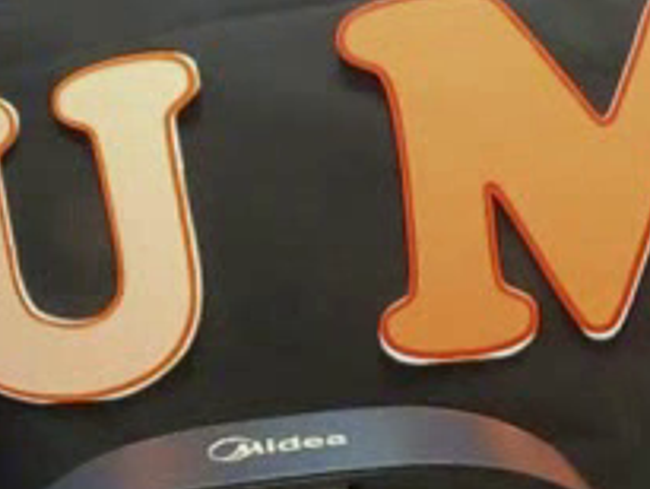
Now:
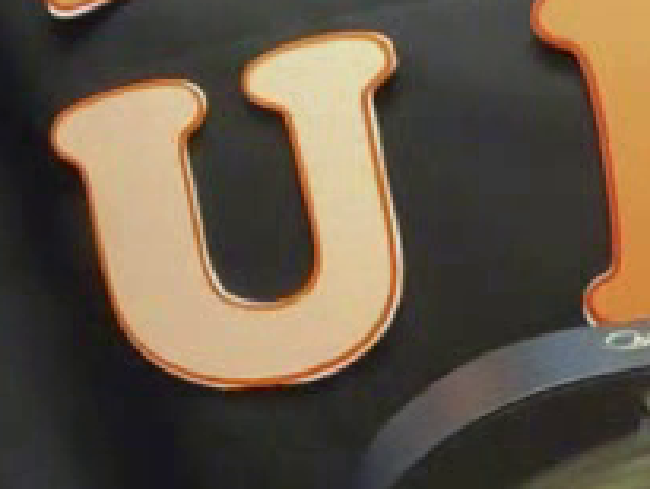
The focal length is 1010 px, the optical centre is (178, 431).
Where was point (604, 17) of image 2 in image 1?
[411, 38]
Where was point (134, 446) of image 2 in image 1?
out of view
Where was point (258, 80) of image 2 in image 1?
[67, 101]
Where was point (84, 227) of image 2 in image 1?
out of view
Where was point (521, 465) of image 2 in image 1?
out of view
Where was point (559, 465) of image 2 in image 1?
out of view
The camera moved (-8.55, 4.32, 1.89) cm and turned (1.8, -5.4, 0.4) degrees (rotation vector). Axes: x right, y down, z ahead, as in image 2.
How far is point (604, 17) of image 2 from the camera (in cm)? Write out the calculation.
In image 1: (411, 38)
Lens distortion: too large to triangulate
Depth: about 65.8 cm
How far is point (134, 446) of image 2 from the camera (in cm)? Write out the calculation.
In image 1: out of view, so can't triangulate
Depth: about 98.0 cm
